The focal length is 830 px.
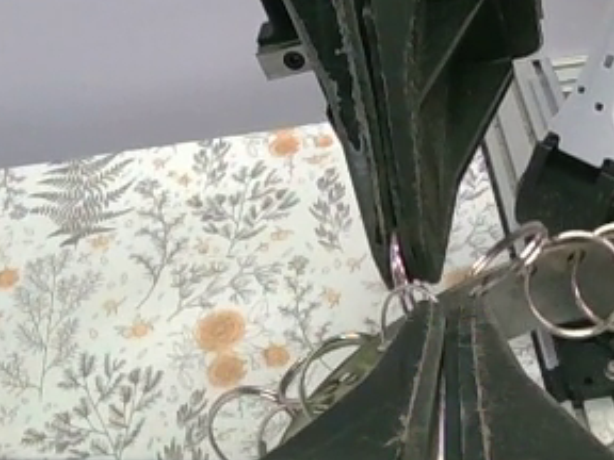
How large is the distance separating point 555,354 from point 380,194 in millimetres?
483

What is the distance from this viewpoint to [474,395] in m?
0.10

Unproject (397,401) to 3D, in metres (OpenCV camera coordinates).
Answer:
(0.011, 0.020, 0.095)

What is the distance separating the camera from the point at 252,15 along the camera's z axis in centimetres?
82.0

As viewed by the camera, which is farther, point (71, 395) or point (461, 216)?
point (461, 216)

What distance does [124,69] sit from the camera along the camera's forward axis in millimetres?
865

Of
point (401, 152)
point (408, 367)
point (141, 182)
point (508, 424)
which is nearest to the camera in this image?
point (508, 424)

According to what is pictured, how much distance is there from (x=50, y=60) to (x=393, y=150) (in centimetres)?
75.6

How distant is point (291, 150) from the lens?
0.83m

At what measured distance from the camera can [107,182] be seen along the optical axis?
0.84 metres

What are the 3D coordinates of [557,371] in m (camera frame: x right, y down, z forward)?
(0.185, 0.106, 0.594)

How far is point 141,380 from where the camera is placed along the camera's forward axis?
66.9 centimetres

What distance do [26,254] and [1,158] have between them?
193 mm

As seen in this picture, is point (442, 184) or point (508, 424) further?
point (442, 184)

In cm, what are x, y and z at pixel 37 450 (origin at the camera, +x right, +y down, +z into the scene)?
(-19.1, 15.9, 64.3)

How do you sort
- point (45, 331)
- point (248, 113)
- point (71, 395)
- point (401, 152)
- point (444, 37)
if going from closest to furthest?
point (401, 152) < point (444, 37) < point (71, 395) < point (45, 331) < point (248, 113)

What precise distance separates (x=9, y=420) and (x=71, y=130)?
13.81 inches

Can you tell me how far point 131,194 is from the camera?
2.703ft

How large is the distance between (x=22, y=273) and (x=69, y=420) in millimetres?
173

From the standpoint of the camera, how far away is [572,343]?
59.6cm

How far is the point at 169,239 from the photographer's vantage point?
30.39 inches

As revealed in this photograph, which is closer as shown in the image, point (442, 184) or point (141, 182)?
point (442, 184)
